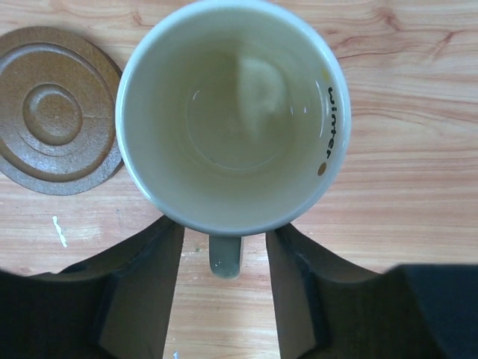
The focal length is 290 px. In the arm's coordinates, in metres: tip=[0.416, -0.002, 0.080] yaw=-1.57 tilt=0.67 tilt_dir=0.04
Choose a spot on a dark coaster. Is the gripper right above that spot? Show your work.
Dark coaster: at (58, 81)
Spot straight below the gripper: (224, 215)
Offset right in the image ≈ -0.112 m
Offset up in the image ≈ 0.072 m
Image right, in the arm's axes = (cos(yaw), sin(yaw)) = (cos(-1.57), sin(-1.57)) = (0.001, -1.000)
Image up, in the arm's axes = (-sin(yaw), cos(yaw)) = (1.000, 0.001)
Move = offset right · image right + offset up · image up = -0.112 · (0.001, -1.000) + 0.072 · (1.000, 0.001) = (0.072, 0.112) m
New position = tip + move = (0.416, -0.002) + (0.072, 0.112) = (0.488, 0.110) m
Distance to move = √(0.072² + 0.112²) = 0.133 m
Lined up (within 0.02 m)? 0.133 ≥ 0.02, so no
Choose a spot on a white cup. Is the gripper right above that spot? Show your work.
White cup: at (233, 102)
Spot straight below the gripper: (224, 215)
Offset right in the image ≈ 0.004 m
Offset up in the image ≈ 0.057 m
Image right, in the arm's axes = (cos(yaw), sin(yaw)) = (cos(-1.57), sin(-1.57)) = (0.001, -1.000)
Image up, in the arm's axes = (-sin(yaw), cos(yaw)) = (1.000, 0.001)
Move = offset right · image right + offset up · image up = 0.004 · (0.001, -1.000) + 0.057 · (1.000, 0.001) = (0.057, -0.004) m
New position = tip + move = (0.416, -0.002) + (0.057, -0.004) = (0.473, -0.006) m
Distance to move = √(0.057² + (-0.004)²) = 0.057 m
Lined up (within 0.02 m)? 0.057 ≥ 0.02, so no
